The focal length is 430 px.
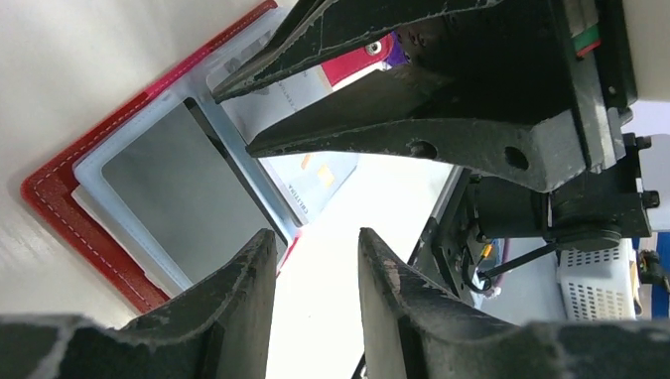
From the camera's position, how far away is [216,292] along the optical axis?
8.9 cm

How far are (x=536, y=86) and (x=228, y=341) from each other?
9.5 cm

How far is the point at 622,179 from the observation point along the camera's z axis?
33.0 centimetres

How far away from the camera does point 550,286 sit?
2.323ft

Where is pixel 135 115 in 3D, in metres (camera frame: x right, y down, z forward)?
(-0.073, -0.027, 0.153)

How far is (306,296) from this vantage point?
0.761 feet

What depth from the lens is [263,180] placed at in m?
0.195

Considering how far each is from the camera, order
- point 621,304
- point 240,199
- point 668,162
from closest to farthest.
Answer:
point 240,199
point 668,162
point 621,304

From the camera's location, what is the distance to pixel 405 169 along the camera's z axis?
34.1 centimetres

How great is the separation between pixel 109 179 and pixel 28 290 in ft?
0.135

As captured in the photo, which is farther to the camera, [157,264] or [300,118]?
[300,118]

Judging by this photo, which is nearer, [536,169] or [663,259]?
[536,169]

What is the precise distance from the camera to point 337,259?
0.845 ft

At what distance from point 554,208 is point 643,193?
6.2 centimetres

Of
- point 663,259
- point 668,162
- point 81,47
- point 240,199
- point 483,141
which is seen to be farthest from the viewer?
point 663,259

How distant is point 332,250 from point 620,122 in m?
0.165

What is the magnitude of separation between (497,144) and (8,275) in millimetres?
147

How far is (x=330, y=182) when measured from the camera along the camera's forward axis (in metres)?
0.227

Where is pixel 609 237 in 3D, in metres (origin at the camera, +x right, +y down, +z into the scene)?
(0.216, 0.038, 0.342)

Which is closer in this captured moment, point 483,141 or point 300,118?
point 483,141

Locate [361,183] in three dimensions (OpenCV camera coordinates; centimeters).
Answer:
(1.8, -0.4, 28.8)

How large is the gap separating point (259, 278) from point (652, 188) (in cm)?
33.2

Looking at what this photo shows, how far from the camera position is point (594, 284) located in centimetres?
70.0
